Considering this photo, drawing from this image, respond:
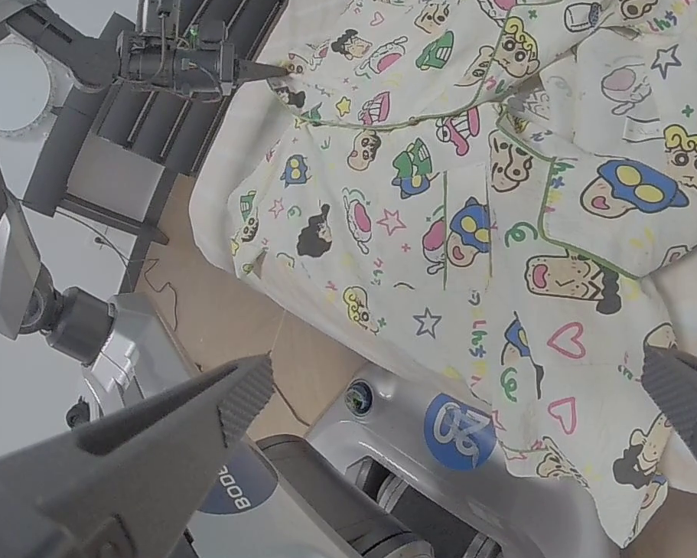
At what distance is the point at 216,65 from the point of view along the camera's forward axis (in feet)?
1.467

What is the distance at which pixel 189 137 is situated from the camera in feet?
6.437

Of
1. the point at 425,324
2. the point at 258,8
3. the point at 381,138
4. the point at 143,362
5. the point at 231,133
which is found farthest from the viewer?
the point at 258,8

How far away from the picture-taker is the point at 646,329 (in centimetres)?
18.2

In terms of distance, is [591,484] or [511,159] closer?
[591,484]

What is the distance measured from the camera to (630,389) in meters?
0.187

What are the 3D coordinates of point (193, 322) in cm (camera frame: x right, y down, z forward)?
(-63.7, 19.5, 167.4)

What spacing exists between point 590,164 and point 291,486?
11.57 inches

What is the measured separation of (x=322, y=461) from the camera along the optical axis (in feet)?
1.354

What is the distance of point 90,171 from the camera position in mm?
2006

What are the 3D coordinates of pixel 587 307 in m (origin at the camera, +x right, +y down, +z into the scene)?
(0.130, 0.022, 0.199)

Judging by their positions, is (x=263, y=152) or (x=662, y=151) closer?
(x=662, y=151)

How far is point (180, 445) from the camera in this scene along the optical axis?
0.236 ft

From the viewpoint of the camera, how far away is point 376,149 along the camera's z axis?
36.9cm

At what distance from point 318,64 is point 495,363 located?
42.6cm

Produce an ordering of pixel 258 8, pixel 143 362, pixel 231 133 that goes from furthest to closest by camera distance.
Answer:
pixel 258 8 → pixel 231 133 → pixel 143 362

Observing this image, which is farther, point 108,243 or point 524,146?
point 108,243

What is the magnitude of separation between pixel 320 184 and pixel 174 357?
249 mm

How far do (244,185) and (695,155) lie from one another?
54.7cm

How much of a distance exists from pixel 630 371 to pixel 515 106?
210 millimetres

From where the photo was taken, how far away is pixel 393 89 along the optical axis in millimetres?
369

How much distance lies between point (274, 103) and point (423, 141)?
0.361 meters

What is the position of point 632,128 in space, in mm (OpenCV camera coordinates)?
(178, -87, 195)
